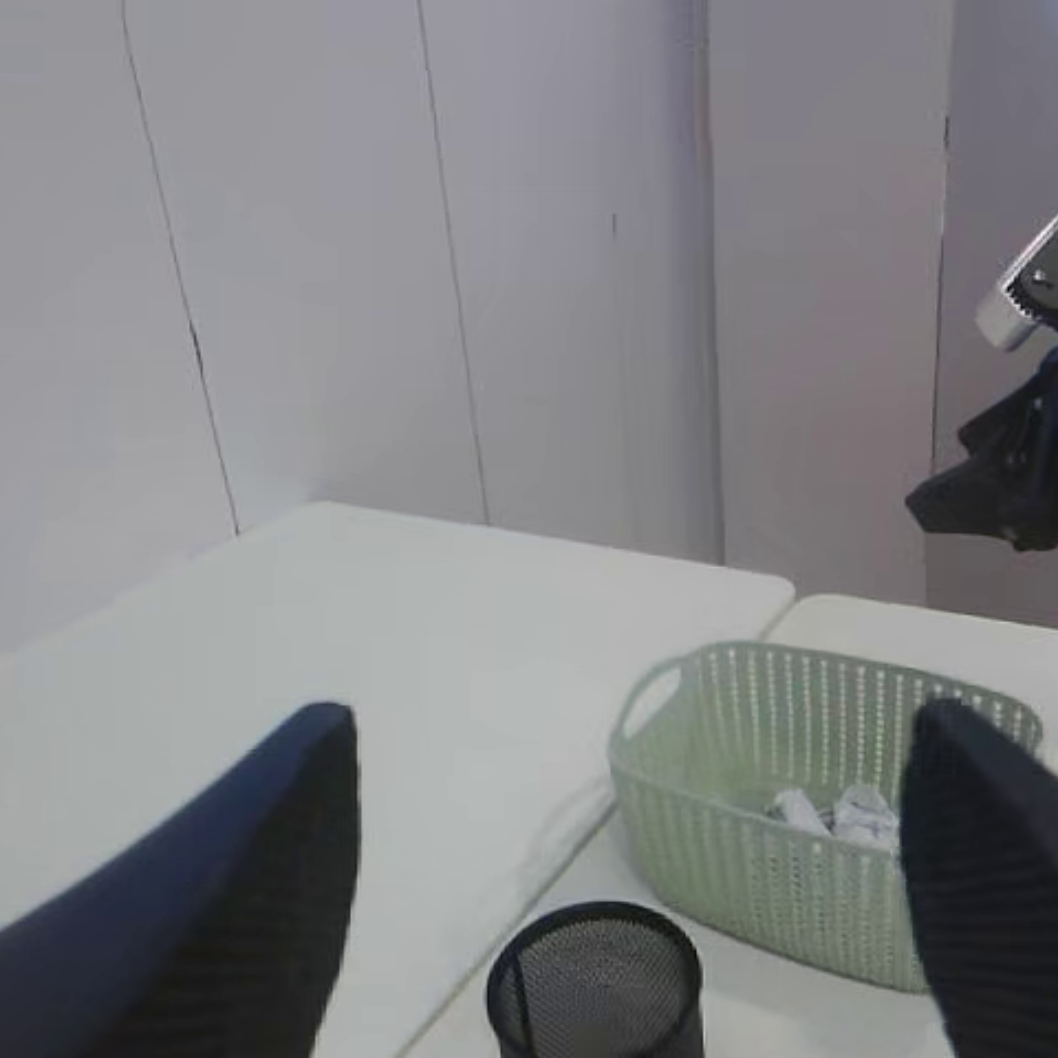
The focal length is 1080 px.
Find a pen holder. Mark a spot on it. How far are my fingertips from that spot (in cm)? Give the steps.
Where the fingertips would meet: at (631, 778), depth ≈ 12.0 cm
Pen holder: at (594, 992), depth ≈ 46.3 cm
Ahead = object depth − fingertip depth = 46.3 − 12.0 = 34.3 cm
Right of the fingertips ≈ -1.0 cm
Down from the fingertips ≈ 18.0 cm
Total distance = √(ahead² + right² + down²) = √(34.3² + (-1.0)² + 18.0²) = 38.7 cm
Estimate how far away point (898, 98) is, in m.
1.73
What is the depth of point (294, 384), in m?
1.19
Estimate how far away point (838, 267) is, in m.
1.86
